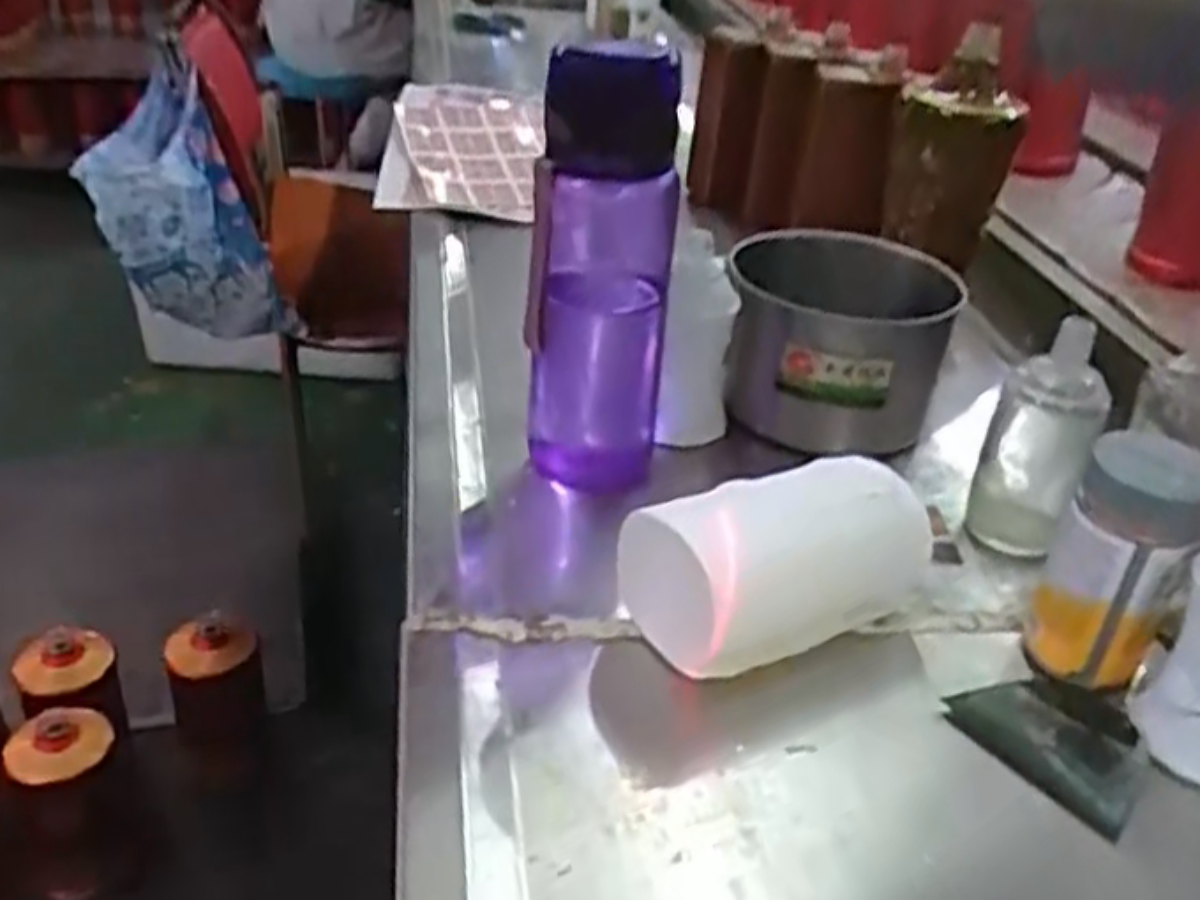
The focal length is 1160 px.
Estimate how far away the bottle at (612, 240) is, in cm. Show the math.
Edge pixels: (618, 40), (592, 493)
True size ≈ 24.0 cm
Apparent size = √((618 − 592)² + (493 − 40)²) = 454 px
Depth = focal length × true size ÷ apparent size = 1160 × 24.0 ÷ 454 = 61.3 cm
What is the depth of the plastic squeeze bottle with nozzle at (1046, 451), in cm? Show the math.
Edge pixels: (1093, 322), (987, 547)
True size ≈ 13.2 cm
Apparent size = √((1093 − 987)² + (547 − 322)²) = 249 px
Depth = focal length × true size ÷ apparent size = 1160 × 13.2 ÷ 249 = 61.5 cm
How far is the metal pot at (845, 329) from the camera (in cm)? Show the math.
Edge pixels: (730, 342), (950, 342)
True size ≈ 13.5 cm
Apparent size = 950 − 730 = 220 px
Depth = focal length × true size ÷ apparent size = 1160 × 13.5 ÷ 220 = 71.2 cm
